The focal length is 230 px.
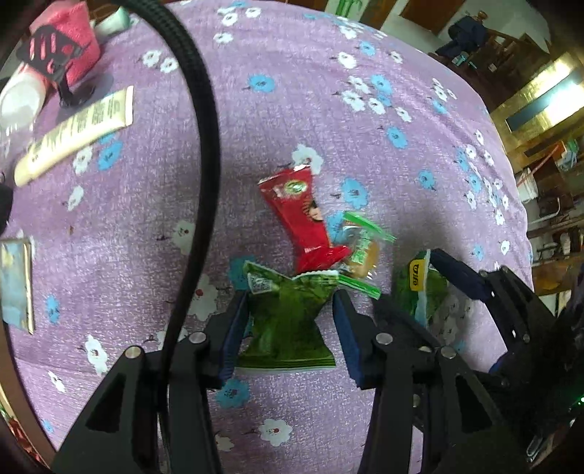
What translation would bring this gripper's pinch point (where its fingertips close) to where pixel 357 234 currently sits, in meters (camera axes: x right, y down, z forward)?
(0.042, -0.038, 0.002)

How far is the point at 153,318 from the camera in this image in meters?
0.106

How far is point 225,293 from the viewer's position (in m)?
0.119

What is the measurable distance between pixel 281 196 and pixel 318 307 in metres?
0.064

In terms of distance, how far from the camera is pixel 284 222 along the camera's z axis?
0.125 meters

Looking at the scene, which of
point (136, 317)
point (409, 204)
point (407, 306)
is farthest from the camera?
point (409, 204)

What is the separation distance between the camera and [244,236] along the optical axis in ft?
0.415

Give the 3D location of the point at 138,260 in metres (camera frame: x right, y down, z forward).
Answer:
(-0.089, 0.012, 0.110)

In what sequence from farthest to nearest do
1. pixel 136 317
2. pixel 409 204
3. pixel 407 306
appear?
pixel 409 204, pixel 407 306, pixel 136 317

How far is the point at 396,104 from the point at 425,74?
125mm

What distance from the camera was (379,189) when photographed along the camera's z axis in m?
0.154

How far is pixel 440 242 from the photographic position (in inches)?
6.25

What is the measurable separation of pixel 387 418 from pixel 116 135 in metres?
0.219

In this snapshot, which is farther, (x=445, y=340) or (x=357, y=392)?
(x=445, y=340)

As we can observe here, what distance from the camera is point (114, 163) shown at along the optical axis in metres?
0.117

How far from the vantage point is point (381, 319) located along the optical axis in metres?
0.129

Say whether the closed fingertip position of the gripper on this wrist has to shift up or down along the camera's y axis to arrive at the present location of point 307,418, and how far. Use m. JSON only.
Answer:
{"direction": "down", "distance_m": 0.081}

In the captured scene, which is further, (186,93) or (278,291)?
(186,93)

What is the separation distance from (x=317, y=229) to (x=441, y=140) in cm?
19.5

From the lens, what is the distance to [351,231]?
138mm

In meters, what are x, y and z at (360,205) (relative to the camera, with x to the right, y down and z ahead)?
(0.049, -0.024, 0.147)

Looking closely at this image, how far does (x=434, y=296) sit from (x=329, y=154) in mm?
122

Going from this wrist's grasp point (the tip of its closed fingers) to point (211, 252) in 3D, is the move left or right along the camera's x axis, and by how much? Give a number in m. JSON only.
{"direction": "left", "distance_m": 0.043}

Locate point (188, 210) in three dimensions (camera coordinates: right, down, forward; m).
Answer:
(-0.060, -0.018, 0.122)

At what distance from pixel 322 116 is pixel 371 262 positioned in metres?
0.117

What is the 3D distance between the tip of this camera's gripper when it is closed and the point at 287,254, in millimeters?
26

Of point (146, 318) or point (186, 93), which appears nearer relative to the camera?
point (146, 318)
